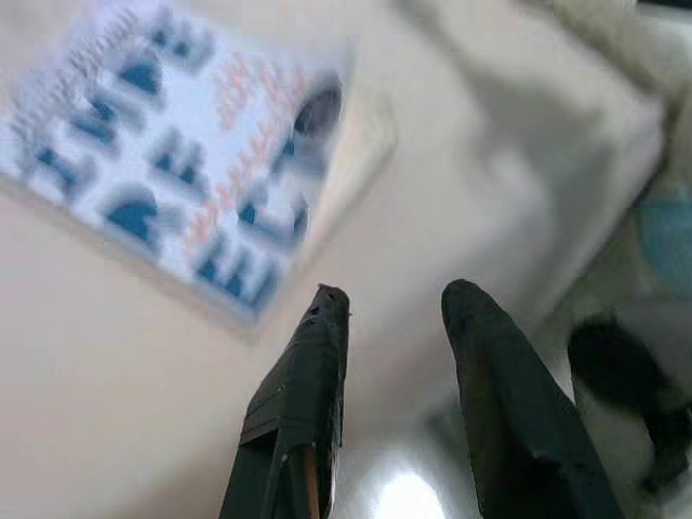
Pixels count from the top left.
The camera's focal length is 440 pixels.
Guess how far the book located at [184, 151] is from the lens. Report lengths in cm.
Approximately 23.2 centimeters

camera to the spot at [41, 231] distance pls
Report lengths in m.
Approximately 0.218 meters

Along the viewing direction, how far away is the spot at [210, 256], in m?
Approximately 0.209 meters

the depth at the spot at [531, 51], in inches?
Approximately 13.0 inches

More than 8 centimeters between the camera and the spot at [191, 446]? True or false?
True

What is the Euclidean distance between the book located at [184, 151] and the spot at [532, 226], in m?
Approximately 0.208 meters

